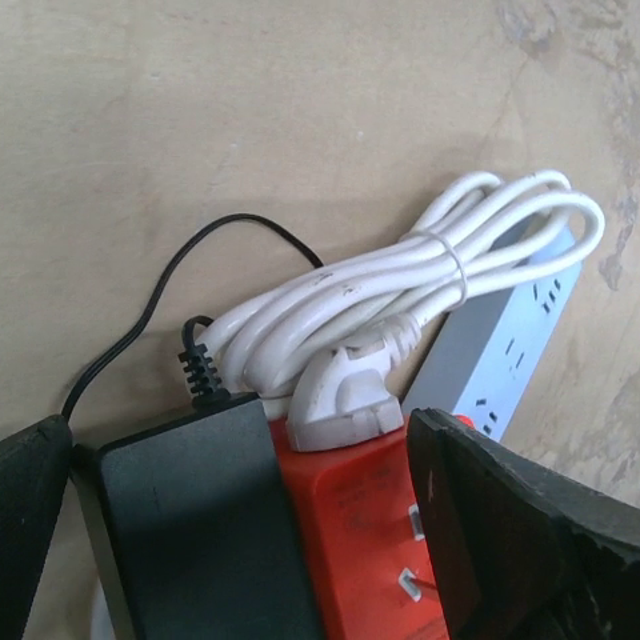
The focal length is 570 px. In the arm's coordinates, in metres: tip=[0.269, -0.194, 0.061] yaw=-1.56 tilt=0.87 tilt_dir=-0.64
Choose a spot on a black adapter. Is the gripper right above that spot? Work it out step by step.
Black adapter: at (182, 492)
Spot straight below the gripper: (248, 418)
Offset right in the image ≈ -0.021 m
Offset up in the image ≈ -0.013 m
Image right, in the arm's axes = (cos(yaw), sin(yaw)) = (cos(-1.56), sin(-1.56)) = (0.011, -1.000)
Image up, in the arm's axes = (-sin(yaw), cos(yaw)) = (1.000, 0.011)
Move = offset right · image right + offset up · image up = -0.021 · (0.011, -1.000) + (-0.013) · (1.000, 0.011) = (-0.013, 0.021) m
New position = tip + move = (0.269, -0.194) + (-0.013, 0.021) = (0.256, -0.173) m
Distance to move = √((-0.013)² + 0.021²) = 0.025 m
Lined up (within 0.02 m)? 0.025 ≥ 0.02, so no
